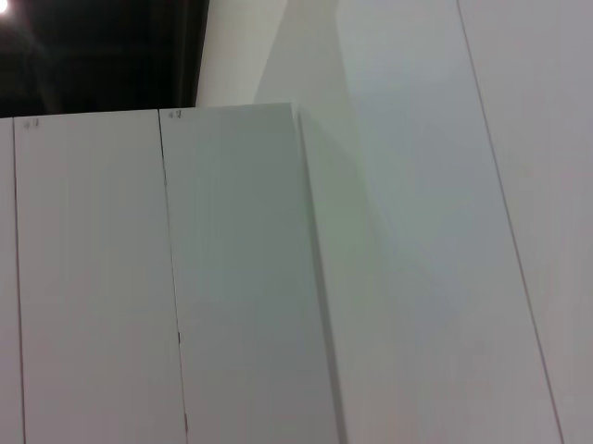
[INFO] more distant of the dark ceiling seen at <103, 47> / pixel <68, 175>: the dark ceiling seen at <103, 47>
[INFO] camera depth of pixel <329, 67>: 1.15 meters
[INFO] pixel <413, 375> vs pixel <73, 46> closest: pixel <413, 375>
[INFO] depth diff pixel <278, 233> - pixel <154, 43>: -2.60 meters
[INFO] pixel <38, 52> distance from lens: 3.99 meters
